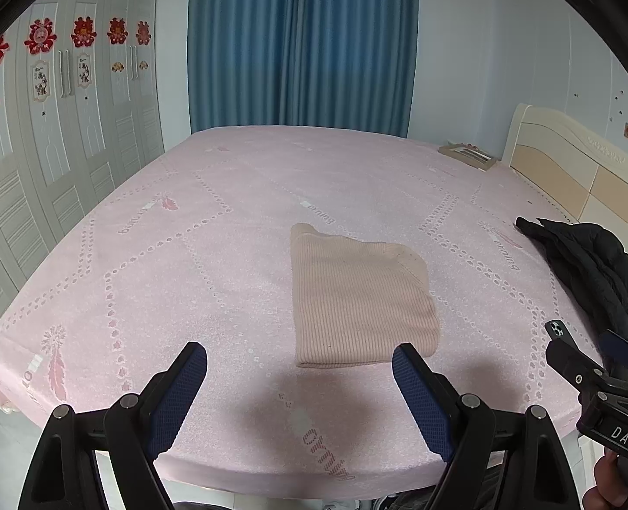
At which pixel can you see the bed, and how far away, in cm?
(174, 277), 41.9 cm

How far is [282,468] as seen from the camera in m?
0.206

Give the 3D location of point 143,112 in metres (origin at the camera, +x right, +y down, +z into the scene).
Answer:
(-1.348, -1.195, 1.626)

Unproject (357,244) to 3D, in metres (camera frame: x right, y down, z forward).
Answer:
(0.075, -0.019, 0.458)

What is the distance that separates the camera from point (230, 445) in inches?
8.63

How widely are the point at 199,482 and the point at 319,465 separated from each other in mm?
149

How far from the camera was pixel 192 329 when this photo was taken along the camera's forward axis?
1.107ft

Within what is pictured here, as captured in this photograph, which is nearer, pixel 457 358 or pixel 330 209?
pixel 457 358

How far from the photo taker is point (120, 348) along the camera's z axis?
29.1 cm

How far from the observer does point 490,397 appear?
27.3 centimetres

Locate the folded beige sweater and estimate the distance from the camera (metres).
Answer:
(361, 298), 0.346 metres

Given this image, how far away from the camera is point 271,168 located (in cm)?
86.2

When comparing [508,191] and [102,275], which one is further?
[508,191]

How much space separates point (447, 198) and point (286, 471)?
86.8cm

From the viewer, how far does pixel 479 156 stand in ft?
4.768

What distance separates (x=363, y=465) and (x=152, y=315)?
13.94 inches

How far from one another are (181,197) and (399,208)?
0.598m

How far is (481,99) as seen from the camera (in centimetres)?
176.1

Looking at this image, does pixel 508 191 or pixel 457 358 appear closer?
pixel 457 358
